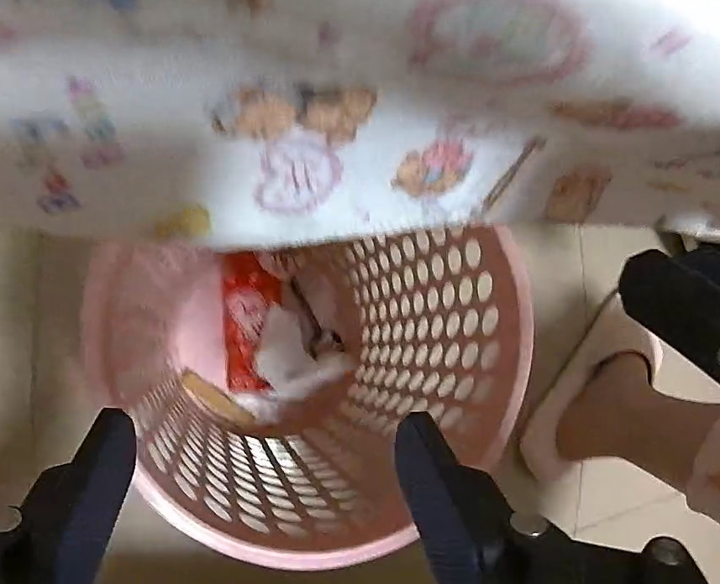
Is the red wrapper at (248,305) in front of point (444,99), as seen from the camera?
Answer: no
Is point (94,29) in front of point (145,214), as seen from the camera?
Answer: yes
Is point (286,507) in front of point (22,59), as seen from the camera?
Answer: no
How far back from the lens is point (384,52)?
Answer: 80 mm
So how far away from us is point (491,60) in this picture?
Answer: 79 mm
